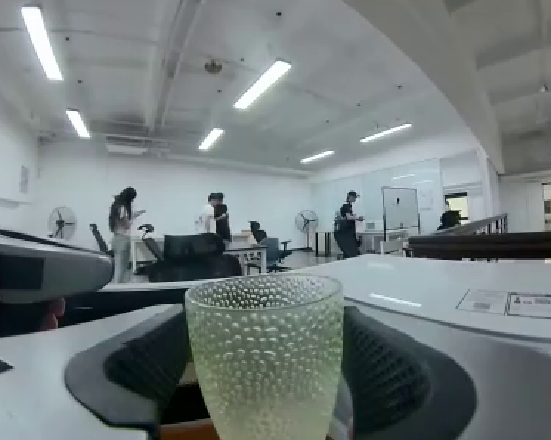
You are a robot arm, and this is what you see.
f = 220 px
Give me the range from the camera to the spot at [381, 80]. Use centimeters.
393.0 centimeters
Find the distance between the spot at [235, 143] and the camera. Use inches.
252.9 inches
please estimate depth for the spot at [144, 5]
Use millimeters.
1740 millimeters
